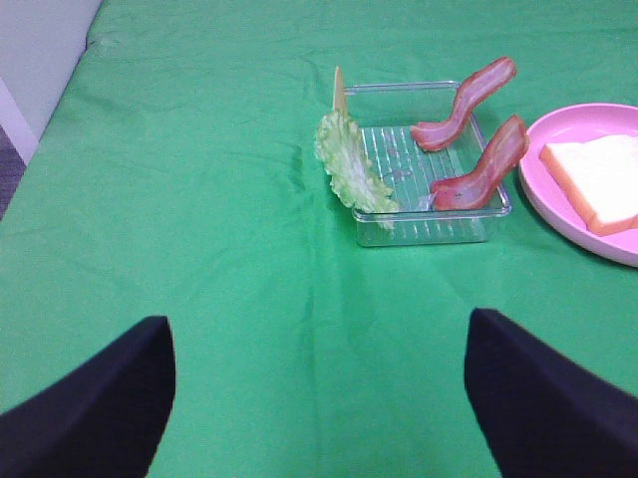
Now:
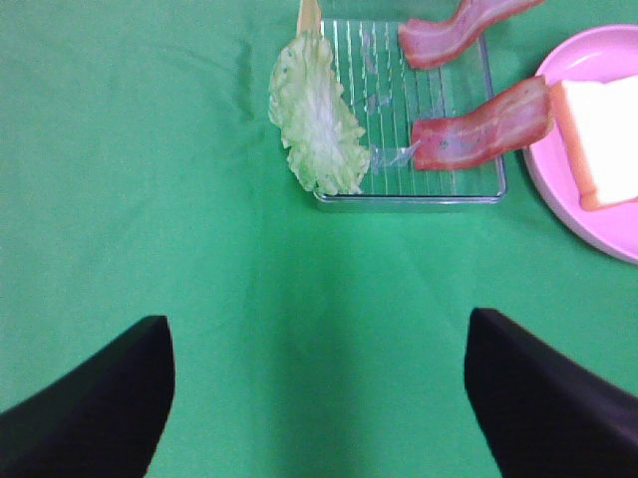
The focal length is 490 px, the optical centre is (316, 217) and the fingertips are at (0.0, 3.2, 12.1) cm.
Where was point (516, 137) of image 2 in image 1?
[507, 162]
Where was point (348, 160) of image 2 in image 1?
[380, 204]
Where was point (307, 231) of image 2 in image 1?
[353, 262]
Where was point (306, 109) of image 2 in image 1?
[342, 159]
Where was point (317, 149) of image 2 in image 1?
[353, 186]
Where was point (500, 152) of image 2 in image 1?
[500, 180]
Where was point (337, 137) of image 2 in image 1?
[369, 187]
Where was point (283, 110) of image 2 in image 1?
[325, 153]
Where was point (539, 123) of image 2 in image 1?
[520, 144]
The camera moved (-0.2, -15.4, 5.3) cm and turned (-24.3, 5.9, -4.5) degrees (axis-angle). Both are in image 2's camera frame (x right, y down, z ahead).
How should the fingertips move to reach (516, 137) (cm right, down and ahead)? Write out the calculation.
In image 1: (507, 162)
Lens distortion: small
Corrected for the turn = (507, 162) rotated by (24.3, -5.9, 4.5) degrees = (486, -51)
Disparity in y = -51 − 137 = -188 px
Pixels from centre = -51 − 217 = -268 px
Depth = (focal length × move down − pixels from centre × move ahead) ÷ disparity = (490 × (-15.4) − (-268) × 5.3) ÷ (-188) = (-7546 − (-1420.4)) ÷ (-188) = -6125.6 ÷ (-188) = 32.6 cm
Right of the camera ≈ 13.2 cm
Down from the camera ≈ -5.2 cm
Offset = (right, down, depth) − fingertips = (13.2, -5.2, 32.6) − (0.0, 3.2, 12.1) = (13.2, -8.4, 20.5) cm
Between the fingers? no
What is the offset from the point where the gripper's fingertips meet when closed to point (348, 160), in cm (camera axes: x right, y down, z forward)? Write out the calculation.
In image 1: (380, 204)
Lens distortion: small
Corrected for the turn = (380, 204) rotated by (24.3, -5.9, 4.5) degrees = (342, -15)
Disparity in y = -15 − 160 = -175 px
Pixels from centre = -15 − 217 = -232 px
Depth = (focal length × move down − pixels from centre × move ahead) ÷ disparity = (490 × (-15.4) − (-232) × 5.3) ÷ (-175) = (-7546 − (-1229.6)) ÷ (-175) = -6316.4 ÷ (-175) = 36.1 cm
Right of the camera = (x − centre x) × depth ÷ focal length = (348 − 316) × 36.1 ÷ 490 = 2.4 cm
Down from the camera = (y − centre y) × depth ÷ focal length = (160 − 217) × 36.1 ÷ 490 = -4.2 cm
Offset = (right, down, depth) − fingertips = (2.4, -4.2, 36.1) − (0.0, 3.2, 12.1) = (2.4, -7.4, 24.0) cm
Between the fingers? no
